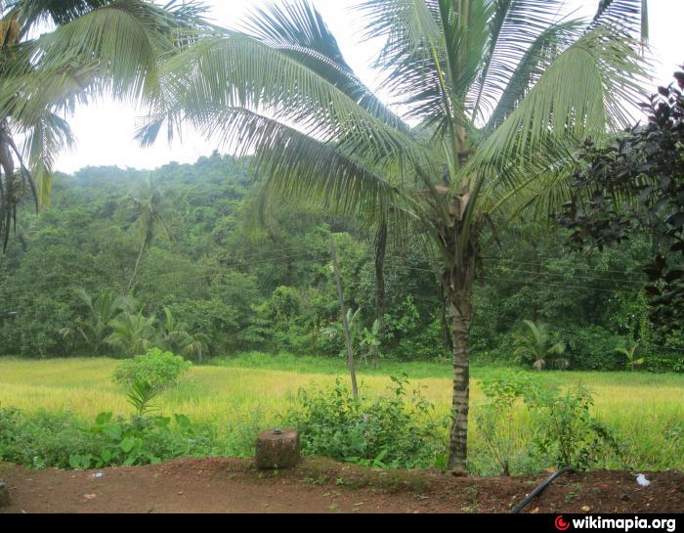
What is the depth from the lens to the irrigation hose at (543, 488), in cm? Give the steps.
Edges: (510, 512), (569, 467)
Actual size parallel to the image plane ~ 37.2 cm
Size in pixels = sqrt((569 - 510)**2 + (512 - 467)**2) = 74 px
Focal length ~ 580 px
Depth = focal length * actual size / size in pixels = 580 * 37.2 / 74 = 291.6 cm
